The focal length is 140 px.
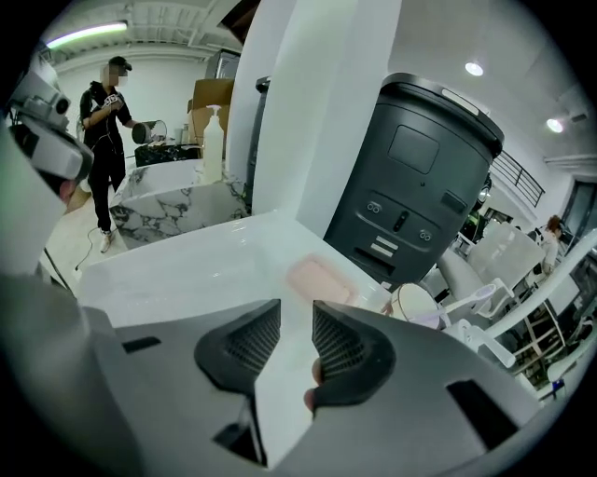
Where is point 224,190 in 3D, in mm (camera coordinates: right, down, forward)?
(-271, -160, 473)

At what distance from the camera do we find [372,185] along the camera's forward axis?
0.464 meters

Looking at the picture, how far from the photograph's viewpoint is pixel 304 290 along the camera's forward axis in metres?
0.239

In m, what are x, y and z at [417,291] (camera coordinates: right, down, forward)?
(0.171, 0.082, 0.157)

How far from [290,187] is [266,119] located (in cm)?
21.2

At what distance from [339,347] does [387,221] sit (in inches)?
20.71

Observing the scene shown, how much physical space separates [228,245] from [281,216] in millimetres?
158

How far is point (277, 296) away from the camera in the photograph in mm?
225

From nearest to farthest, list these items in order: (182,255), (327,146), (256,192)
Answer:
(182,255)
(327,146)
(256,192)

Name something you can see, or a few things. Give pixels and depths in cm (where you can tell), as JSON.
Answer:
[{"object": "person", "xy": [107, 141]}, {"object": "tall dark grey machine", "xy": [421, 177], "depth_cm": 36.4}, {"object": "round cup", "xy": [414, 303], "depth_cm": 14.4}]

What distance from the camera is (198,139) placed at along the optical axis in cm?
88.4

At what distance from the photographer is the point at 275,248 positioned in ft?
0.974

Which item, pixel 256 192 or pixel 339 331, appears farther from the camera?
pixel 256 192

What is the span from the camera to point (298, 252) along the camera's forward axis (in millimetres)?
295

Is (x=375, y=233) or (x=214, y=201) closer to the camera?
(x=214, y=201)

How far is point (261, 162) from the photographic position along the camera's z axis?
15.27 inches

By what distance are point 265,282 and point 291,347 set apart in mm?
116

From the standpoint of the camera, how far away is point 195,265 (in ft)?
0.690
